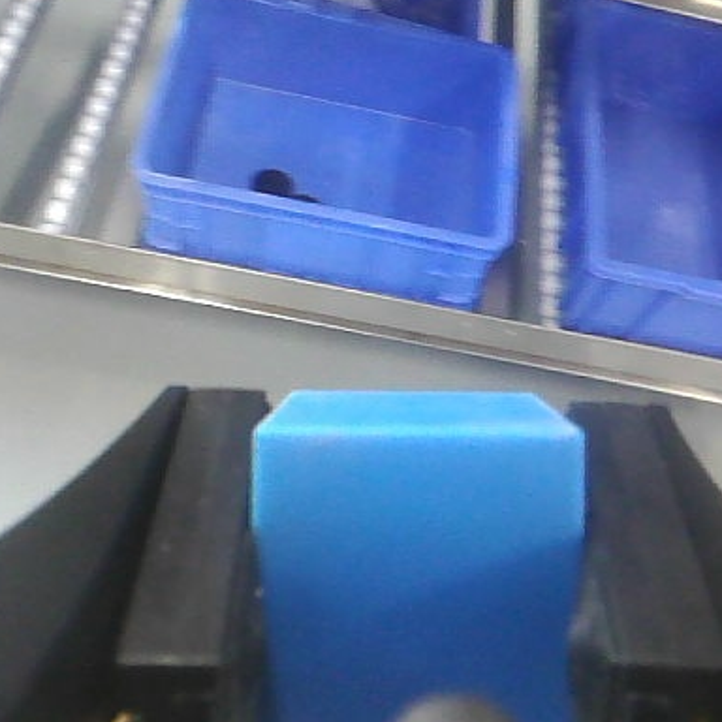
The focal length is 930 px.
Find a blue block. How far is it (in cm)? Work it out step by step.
Location: (418, 517)
Edge pixels: (418, 393), (418, 698)
Apparent size = 698 - 393 = 305 px
True size ≈ 3.4 cm
Depth = focal length × true size / apparent size = 930 × 3.4 / 305 = 10.4 cm
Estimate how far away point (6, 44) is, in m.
1.298
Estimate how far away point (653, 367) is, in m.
1.201
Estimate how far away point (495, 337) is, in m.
1.186
